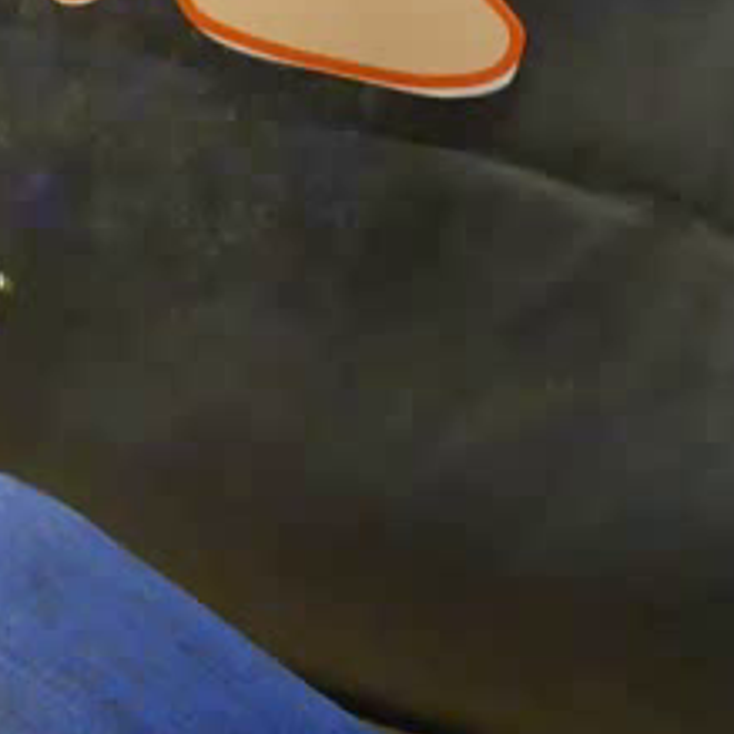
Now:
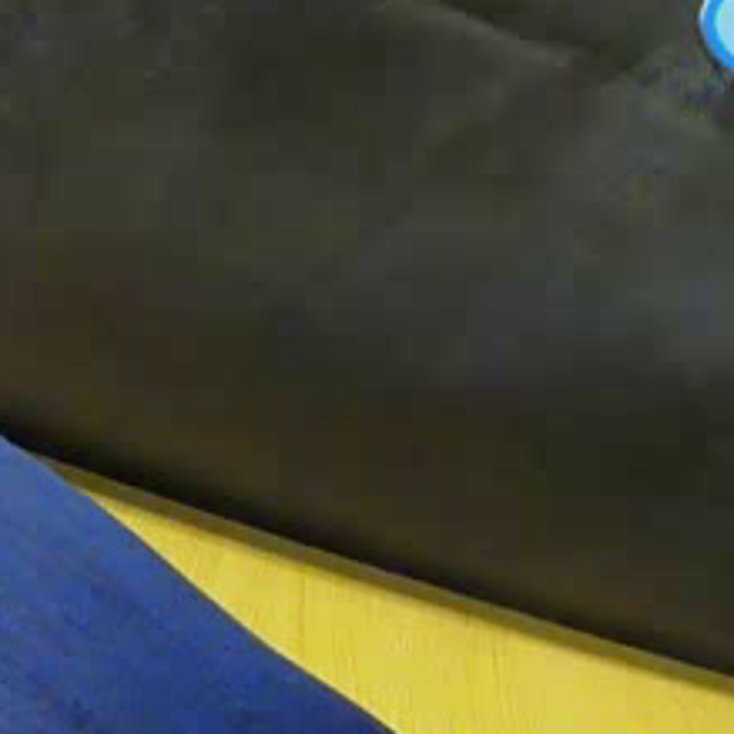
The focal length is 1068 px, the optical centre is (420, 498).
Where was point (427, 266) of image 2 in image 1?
[515, 440]
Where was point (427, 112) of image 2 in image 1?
[501, 277]
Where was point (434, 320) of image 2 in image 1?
[526, 496]
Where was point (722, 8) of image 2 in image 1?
out of view
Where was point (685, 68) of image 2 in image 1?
out of view
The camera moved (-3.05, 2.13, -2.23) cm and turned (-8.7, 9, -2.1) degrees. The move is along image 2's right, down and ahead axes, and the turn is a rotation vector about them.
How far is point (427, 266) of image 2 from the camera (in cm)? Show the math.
Match in image 1: (515, 440)
Lens distortion: too large to triangulate
Depth: about 46.1 cm
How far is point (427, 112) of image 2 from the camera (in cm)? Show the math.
Match in image 1: (501, 277)
Lens distortion: too large to triangulate
Depth: about 43.0 cm
